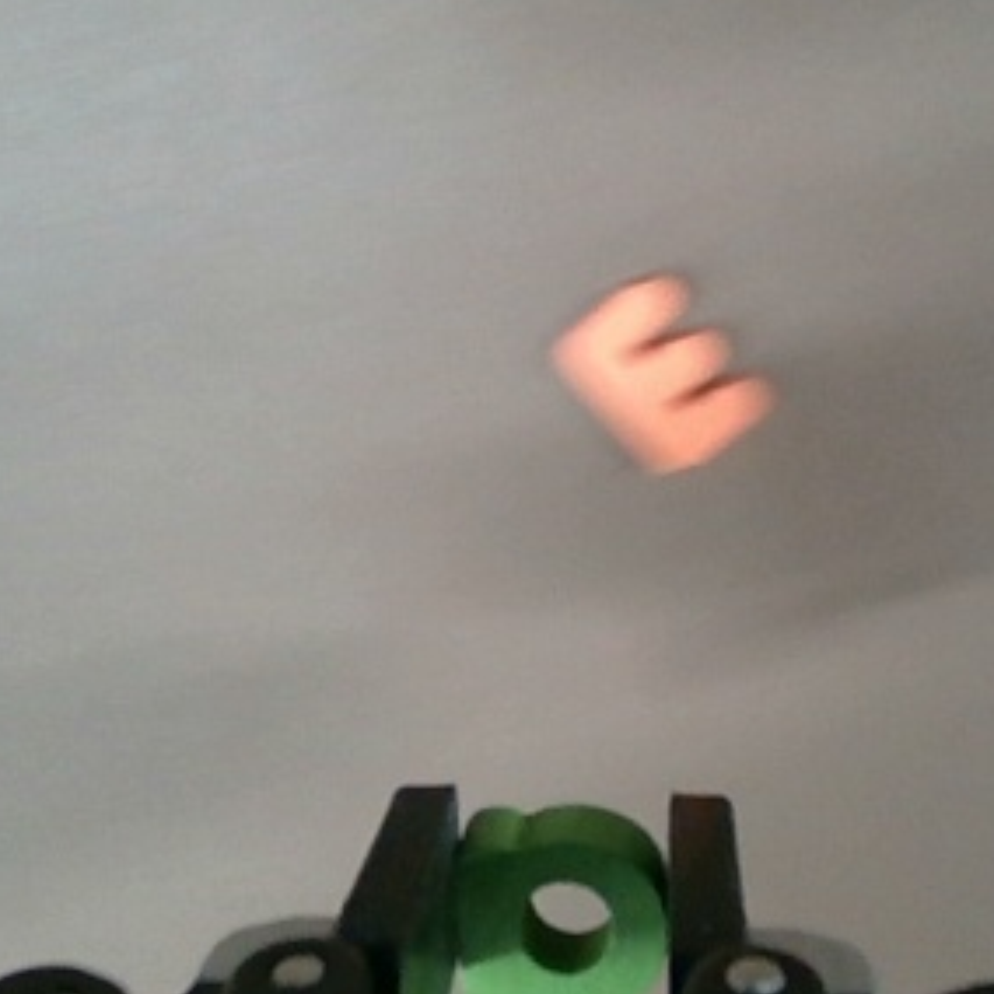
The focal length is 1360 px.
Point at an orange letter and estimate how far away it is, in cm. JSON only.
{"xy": [663, 365], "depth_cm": 23.4}
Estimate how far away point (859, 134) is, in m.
0.232
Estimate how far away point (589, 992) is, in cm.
14.9
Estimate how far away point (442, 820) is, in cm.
15.2
